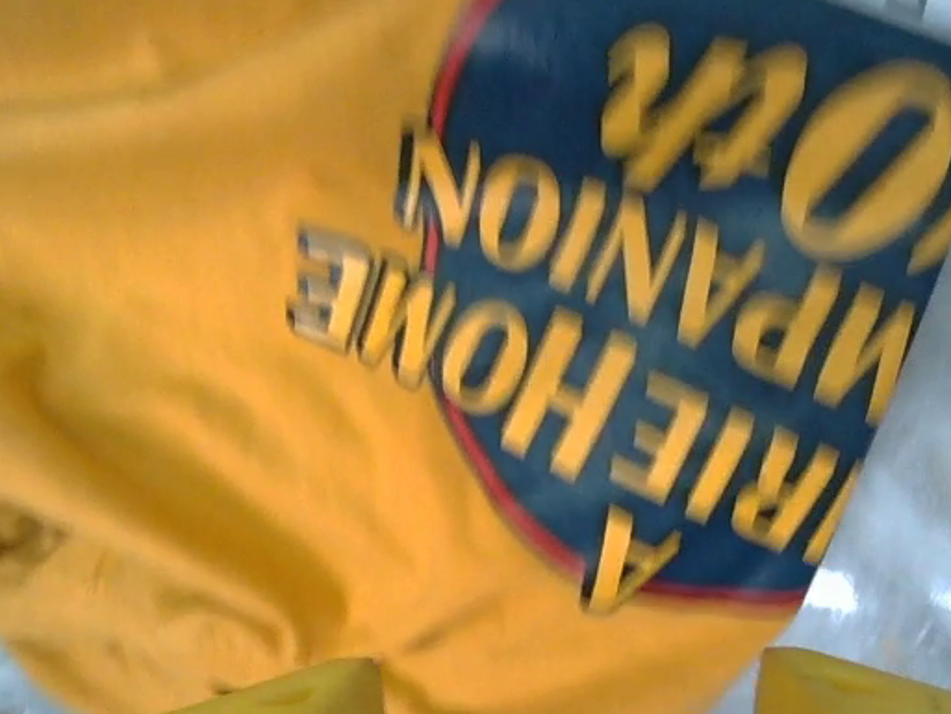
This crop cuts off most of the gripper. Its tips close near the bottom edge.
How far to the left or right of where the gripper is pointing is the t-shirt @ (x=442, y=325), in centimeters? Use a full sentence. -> The lateral offset of the t-shirt @ (x=442, y=325) from the gripper fingertips is 2.8cm left.
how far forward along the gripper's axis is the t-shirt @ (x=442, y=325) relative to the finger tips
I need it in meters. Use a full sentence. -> Along where the gripper points, the separation between its tips and the t-shirt @ (x=442, y=325) is 0.088m.
